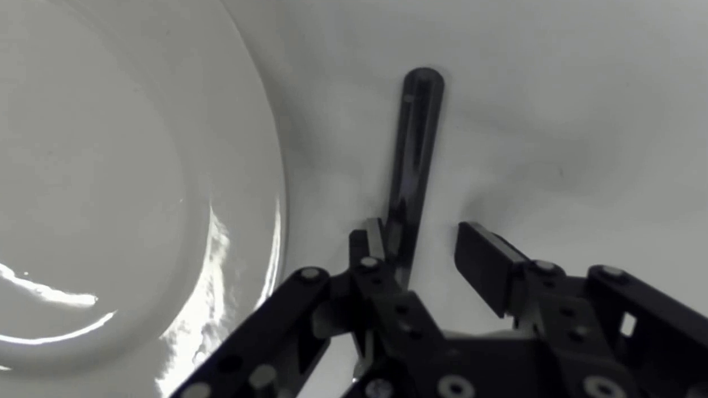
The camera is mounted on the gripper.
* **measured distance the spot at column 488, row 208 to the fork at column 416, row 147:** 41 millimetres.
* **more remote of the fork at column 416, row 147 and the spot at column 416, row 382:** The fork at column 416, row 147.
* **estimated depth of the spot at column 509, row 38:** 146 millimetres.
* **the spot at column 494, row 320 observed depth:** 173 millimetres.
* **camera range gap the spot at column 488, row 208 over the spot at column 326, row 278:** 44 millimetres.
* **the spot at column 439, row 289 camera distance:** 170 millimetres.
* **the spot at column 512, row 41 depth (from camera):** 146 millimetres.
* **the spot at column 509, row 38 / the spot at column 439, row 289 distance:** 104 millimetres.
